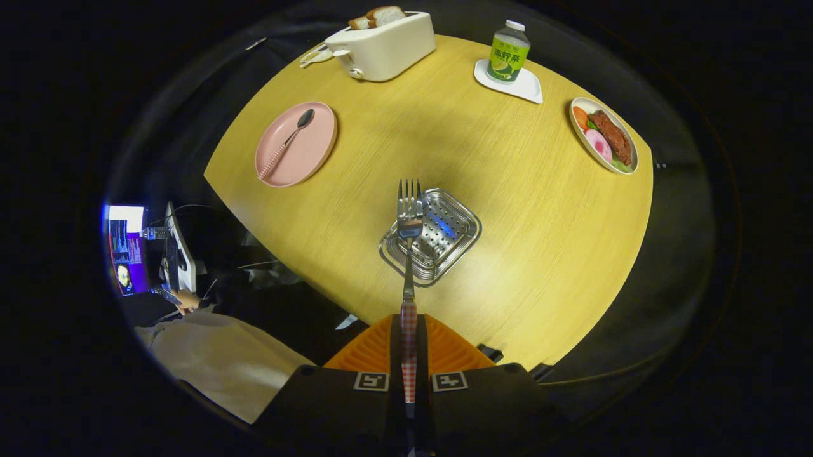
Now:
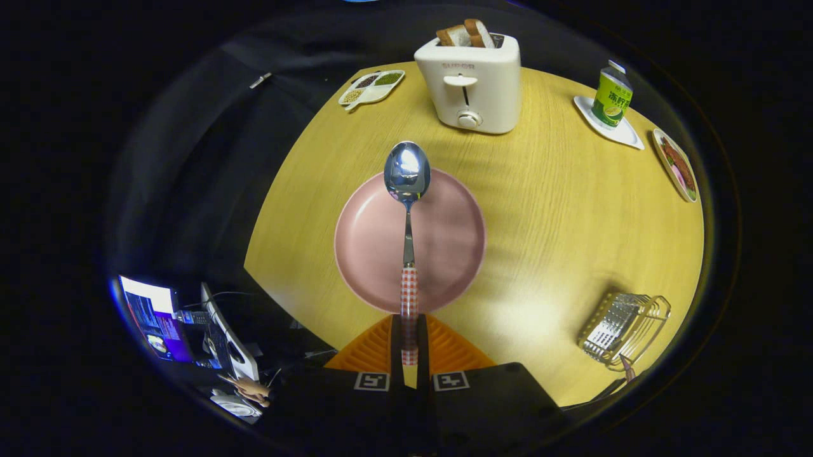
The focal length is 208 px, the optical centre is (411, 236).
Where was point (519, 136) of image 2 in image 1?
[398, 83]
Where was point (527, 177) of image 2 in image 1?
[383, 110]
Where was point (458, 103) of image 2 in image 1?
[349, 63]
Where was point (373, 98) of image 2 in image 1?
[322, 59]
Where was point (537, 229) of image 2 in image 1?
[372, 142]
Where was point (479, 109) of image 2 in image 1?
[361, 66]
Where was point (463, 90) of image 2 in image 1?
[348, 56]
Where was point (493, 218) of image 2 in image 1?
[346, 134]
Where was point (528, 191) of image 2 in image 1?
[378, 118]
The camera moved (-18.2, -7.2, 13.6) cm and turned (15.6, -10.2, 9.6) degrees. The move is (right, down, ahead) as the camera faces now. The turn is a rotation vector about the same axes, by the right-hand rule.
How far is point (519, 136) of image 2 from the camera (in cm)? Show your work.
Same point in image 1: (398, 83)
Lens distortion: too large to triangulate
Estimated depth ≈ 25.4 cm
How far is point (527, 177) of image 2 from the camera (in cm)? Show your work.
Same point in image 1: (383, 110)
Lens distortion: too large to triangulate
Estimated depth ≈ 24.0 cm
